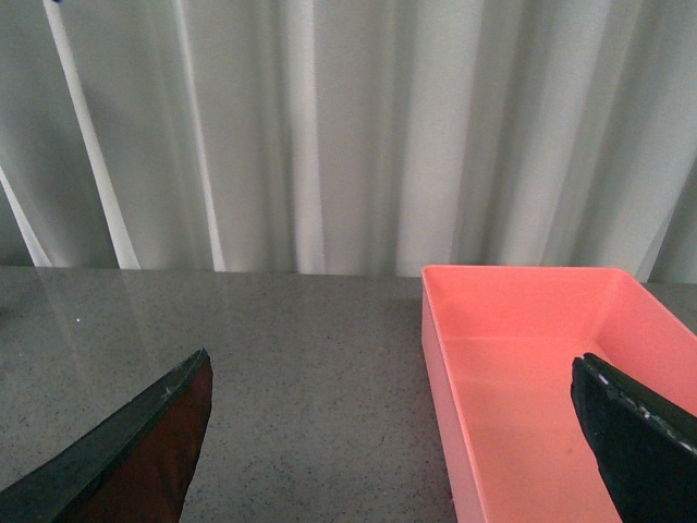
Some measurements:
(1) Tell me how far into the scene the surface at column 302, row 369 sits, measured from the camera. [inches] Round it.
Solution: 21 inches
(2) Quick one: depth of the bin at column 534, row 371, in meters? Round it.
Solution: 0.52 meters
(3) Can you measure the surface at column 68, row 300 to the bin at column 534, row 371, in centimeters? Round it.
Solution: 67 centimeters
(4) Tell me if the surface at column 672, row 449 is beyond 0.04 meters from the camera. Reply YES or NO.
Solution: YES
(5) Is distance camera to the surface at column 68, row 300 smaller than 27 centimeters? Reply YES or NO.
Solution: NO
